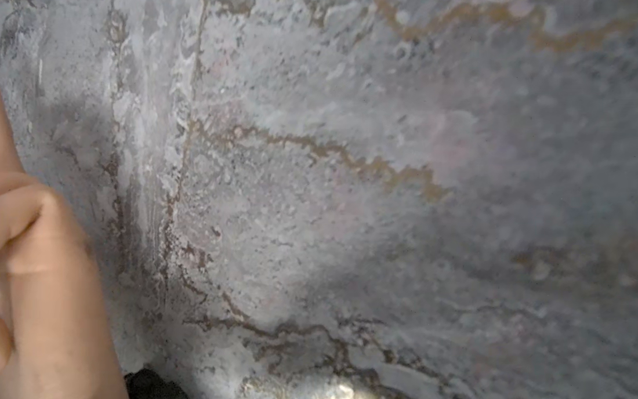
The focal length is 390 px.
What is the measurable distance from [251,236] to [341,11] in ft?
0.192

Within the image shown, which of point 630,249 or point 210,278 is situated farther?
point 210,278

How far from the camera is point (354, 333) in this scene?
0.106 meters

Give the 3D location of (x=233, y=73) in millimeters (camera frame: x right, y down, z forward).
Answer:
(-25, -34, 114)

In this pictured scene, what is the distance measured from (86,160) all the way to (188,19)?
0.070 m

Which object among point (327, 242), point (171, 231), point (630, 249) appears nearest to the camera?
point (630, 249)

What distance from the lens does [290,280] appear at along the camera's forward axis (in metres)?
0.113

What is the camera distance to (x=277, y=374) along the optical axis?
4.60 inches

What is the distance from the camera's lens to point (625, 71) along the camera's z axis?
85mm

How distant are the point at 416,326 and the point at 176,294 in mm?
80

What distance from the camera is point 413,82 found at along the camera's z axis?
3.83 inches

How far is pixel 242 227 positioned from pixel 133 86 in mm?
63

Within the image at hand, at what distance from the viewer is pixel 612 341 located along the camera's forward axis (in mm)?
87

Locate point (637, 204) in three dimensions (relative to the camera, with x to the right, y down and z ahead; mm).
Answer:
(53, 2, 85)

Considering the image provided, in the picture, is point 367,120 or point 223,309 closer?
point 367,120

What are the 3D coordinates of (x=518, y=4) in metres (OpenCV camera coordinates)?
(0.035, -0.033, 0.090)

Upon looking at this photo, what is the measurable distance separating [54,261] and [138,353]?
0.060 metres

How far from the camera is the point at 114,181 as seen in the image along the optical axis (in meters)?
0.139

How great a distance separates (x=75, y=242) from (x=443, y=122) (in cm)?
10.5

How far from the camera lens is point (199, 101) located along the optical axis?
0.120 meters

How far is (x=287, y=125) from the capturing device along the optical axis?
0.109 metres

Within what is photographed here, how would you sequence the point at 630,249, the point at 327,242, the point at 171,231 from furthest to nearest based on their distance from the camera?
the point at 171,231 > the point at 327,242 > the point at 630,249

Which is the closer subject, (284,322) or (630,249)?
(630,249)
